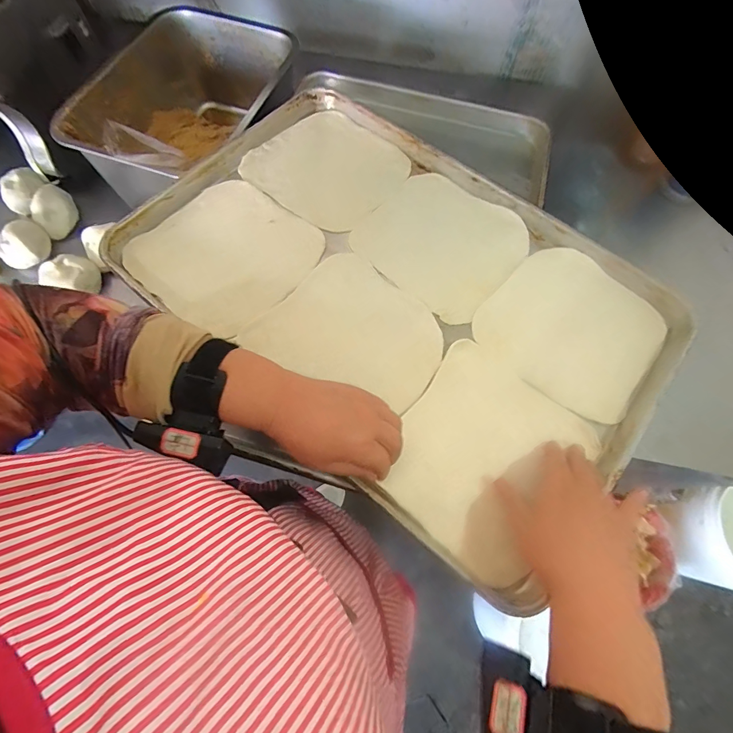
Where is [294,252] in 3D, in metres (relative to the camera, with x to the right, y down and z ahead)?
(-0.092, -0.145, 0.460)

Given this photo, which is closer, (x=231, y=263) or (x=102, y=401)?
(x=102, y=401)

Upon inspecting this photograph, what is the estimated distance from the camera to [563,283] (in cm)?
45.9

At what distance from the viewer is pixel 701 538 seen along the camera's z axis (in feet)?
3.112

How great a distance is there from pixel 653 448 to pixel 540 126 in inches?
20.28

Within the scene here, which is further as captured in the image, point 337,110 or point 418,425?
point 337,110

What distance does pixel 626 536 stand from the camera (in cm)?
28.1

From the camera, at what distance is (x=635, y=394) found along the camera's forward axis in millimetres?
400

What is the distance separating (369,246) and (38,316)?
13.22 inches

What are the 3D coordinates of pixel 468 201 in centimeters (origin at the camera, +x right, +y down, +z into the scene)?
(13.8, -22.4, 49.4)

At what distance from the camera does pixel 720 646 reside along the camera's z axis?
110.9cm

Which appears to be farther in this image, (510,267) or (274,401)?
(510,267)

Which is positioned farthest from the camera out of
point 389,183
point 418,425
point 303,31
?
point 303,31

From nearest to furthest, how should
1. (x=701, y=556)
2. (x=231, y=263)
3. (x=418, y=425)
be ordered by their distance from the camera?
(x=418, y=425) → (x=231, y=263) → (x=701, y=556)

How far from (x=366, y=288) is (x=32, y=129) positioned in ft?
1.819

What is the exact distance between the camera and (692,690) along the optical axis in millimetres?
1008

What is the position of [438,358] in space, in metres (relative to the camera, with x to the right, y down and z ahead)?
(0.082, -0.009, 0.411)

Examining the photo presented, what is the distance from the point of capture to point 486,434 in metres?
0.383

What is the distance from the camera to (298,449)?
0.949 feet

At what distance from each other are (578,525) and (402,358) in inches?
8.83

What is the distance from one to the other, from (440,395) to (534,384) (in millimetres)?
109

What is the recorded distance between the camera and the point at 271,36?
0.612 m

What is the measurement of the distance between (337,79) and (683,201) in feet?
2.263
